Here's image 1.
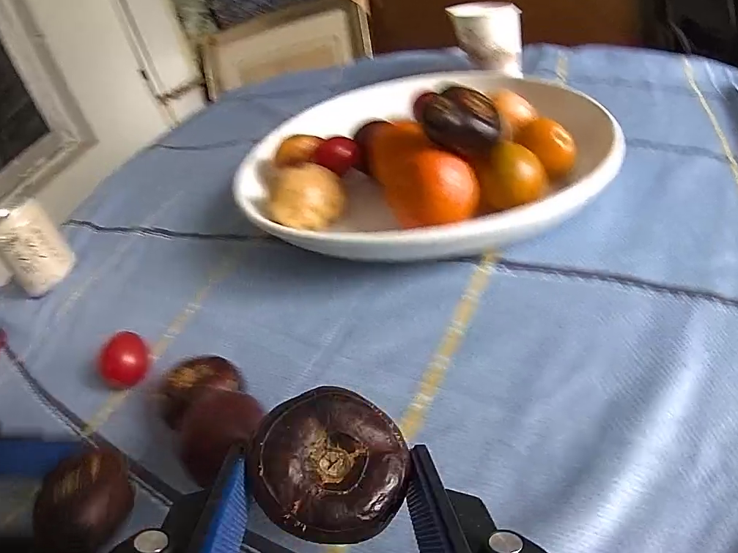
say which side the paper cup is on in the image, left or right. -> right
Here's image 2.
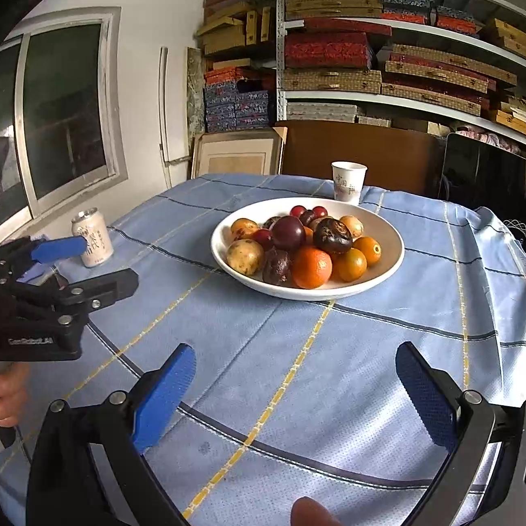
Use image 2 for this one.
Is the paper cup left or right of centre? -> right
